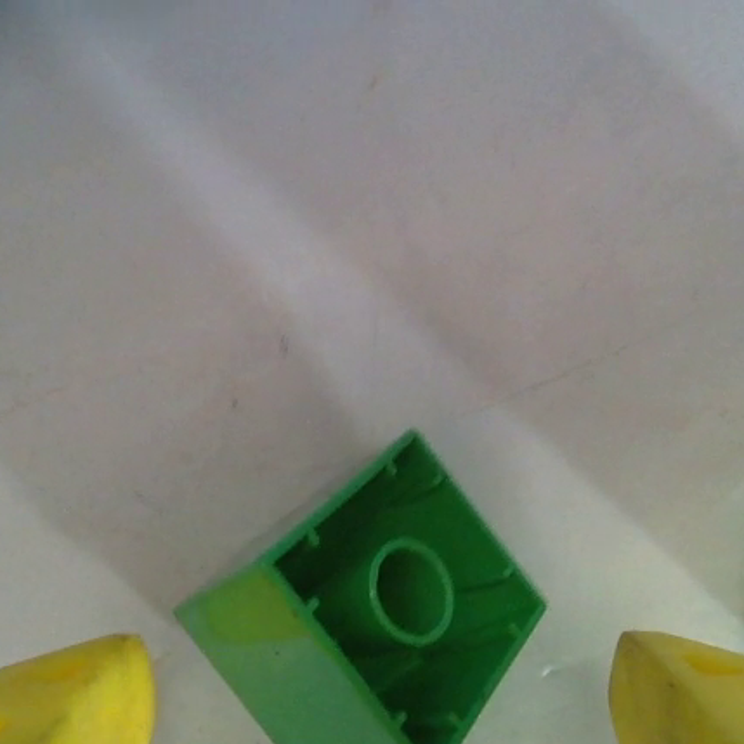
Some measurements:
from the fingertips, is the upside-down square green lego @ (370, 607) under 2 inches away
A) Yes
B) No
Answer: A
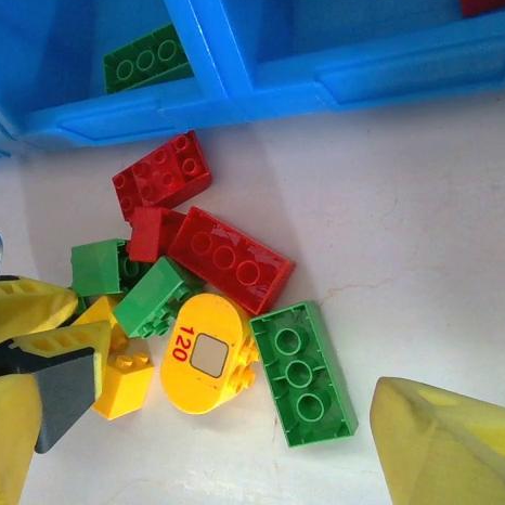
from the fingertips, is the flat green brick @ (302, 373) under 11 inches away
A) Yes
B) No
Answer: A
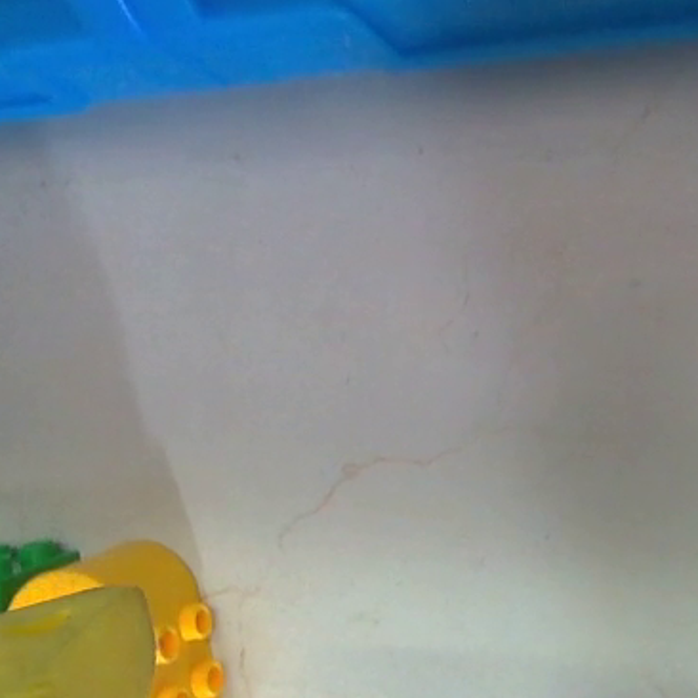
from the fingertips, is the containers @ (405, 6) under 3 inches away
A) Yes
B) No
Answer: B
